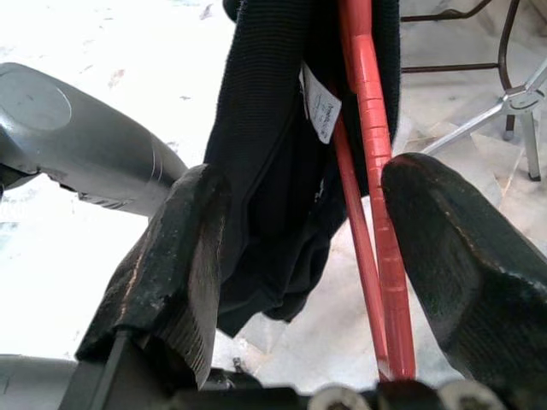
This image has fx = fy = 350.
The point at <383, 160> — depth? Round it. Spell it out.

Eleven centimetres

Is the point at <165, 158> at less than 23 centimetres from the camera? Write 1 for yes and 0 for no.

0

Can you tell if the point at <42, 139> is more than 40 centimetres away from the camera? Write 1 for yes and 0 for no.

0

